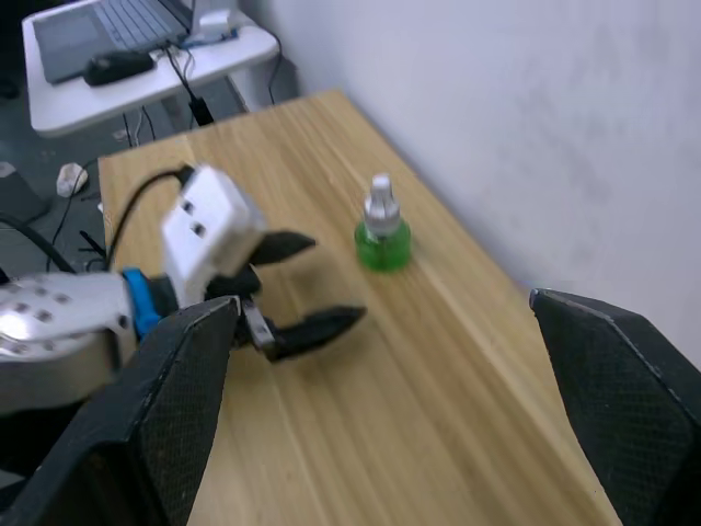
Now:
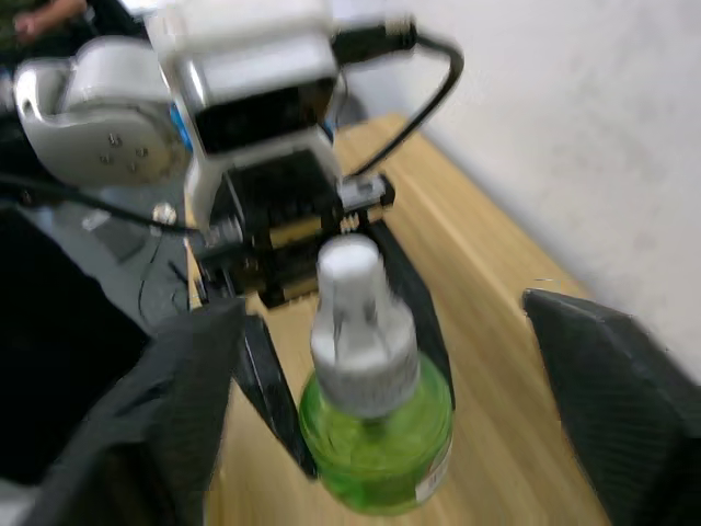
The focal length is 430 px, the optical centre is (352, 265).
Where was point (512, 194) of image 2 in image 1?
[453, 189]
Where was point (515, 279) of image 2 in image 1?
[457, 280]
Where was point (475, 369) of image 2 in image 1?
[419, 376]
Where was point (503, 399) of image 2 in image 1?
[446, 406]
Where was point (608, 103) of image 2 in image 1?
[557, 117]
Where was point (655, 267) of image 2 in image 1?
[587, 277]
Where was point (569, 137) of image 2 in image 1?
[515, 143]
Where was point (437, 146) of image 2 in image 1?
[378, 129]
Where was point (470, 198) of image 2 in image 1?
[412, 191]
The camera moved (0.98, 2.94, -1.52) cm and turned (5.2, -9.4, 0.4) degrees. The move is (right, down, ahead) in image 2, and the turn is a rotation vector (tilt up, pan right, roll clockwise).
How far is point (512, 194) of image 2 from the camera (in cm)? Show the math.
In image 1: (453, 189)
Lens distortion: small
Without the rotation = (453, 189) rotated by (-5.2, 9.4, -0.4) degrees = (529, 225)
Disparity in y = 225 - 194 = 31 px
Pixels from centre = 225 - 265 = -40 px
Depth = (focal length * move down - pixels from centre * move ahead) / disparity = (430 * 2.94 - (-40) * (-1.52)) / 31 = (1264.2 - 60.8) / 31 = 1203.4 / 31 = 38.8 cm
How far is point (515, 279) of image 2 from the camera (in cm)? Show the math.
In image 1: (457, 280)
Lens distortion: small
Without the rotation = (457, 280) rotated by (-5.2, 9.4, -0.4) degrees = (537, 320)
Disparity in y = 320 - 279 = 41 px
Pixels from centre = 320 - 265 = 55 px
Depth = (focal length * move down - pixels from centre * move ahead) / disparity = (430 * 2.94 - 55 * (-1.52)) / 41 = (1264.2 - (-83.6)) / 41 = 1347.8 / 41 = 32.9 cm
